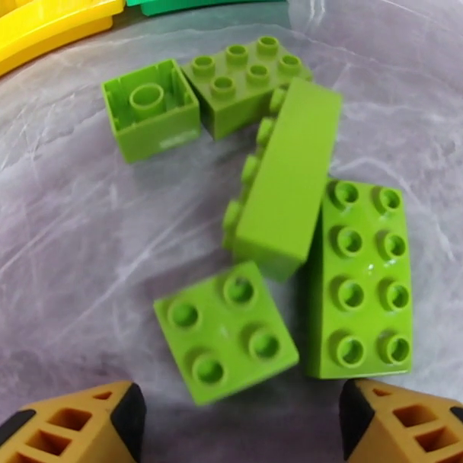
Query: From the camera's viewpoint, would 'go right of the light green lego near (228,338)' be a good hint for finding the green brick near (152,103)?
Result: no
Query: With x counting up from the image's left edge, would assigning the light green lego near (228,338)'s x to the green brick near (152,103) by mistake give an x that is too large or too small?
Result: too large
